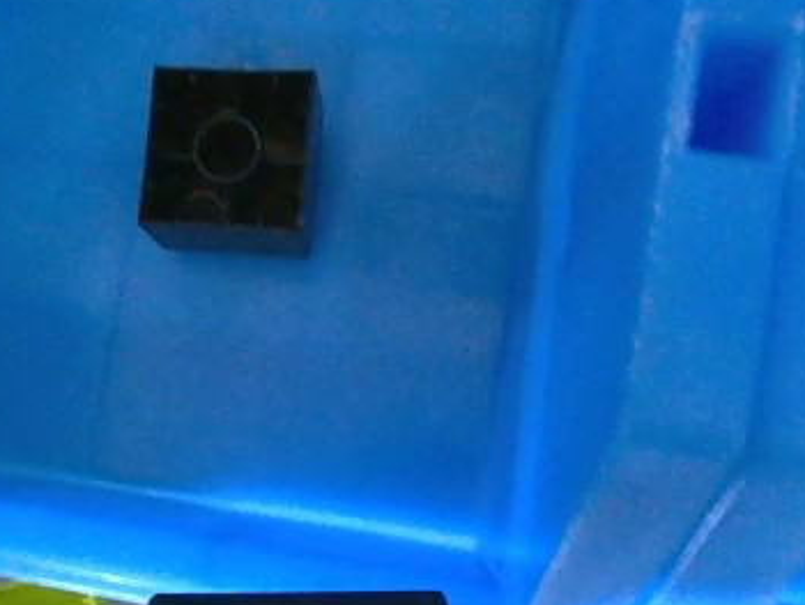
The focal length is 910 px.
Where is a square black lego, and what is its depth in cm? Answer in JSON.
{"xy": [235, 136], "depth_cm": 17.5}
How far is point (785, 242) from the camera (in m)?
0.080
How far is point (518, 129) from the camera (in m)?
0.191
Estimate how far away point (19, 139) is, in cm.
20.5
